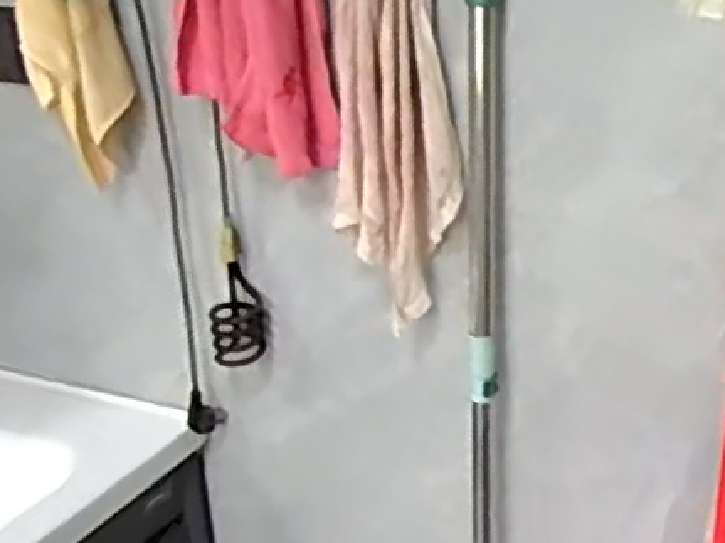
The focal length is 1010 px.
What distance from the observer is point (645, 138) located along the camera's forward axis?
0.93m

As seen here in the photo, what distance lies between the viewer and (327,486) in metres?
1.31

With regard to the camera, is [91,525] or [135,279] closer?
[91,525]

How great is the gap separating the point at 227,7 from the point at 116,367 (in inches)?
21.93

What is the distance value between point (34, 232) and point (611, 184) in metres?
0.82

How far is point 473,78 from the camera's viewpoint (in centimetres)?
97.1

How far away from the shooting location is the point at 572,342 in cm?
102.9

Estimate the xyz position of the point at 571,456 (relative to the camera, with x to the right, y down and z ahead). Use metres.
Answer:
(0.225, 0.198, 1.062)

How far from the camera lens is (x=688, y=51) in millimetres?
885

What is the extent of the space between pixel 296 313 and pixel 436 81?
14.05 inches

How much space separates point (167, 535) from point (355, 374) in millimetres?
309

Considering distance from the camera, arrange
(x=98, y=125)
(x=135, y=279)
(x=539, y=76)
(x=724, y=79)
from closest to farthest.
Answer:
(x=724, y=79)
(x=539, y=76)
(x=98, y=125)
(x=135, y=279)

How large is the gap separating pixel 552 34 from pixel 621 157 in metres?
0.13

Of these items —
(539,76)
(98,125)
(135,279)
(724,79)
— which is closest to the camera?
(724,79)

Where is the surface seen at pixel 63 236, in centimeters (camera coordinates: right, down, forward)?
(-37.4, -4.5, 144.4)

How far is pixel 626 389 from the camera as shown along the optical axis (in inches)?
39.70

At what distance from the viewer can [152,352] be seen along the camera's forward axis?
140.1cm

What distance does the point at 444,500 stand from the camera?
4.082 ft

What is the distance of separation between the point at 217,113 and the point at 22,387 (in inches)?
20.01

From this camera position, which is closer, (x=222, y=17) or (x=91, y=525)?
(x=222, y=17)

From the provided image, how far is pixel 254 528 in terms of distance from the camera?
1356 mm

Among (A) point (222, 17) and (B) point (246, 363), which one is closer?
(A) point (222, 17)

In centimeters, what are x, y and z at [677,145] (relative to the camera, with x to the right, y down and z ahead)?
(29.5, -12.0, 91.6)
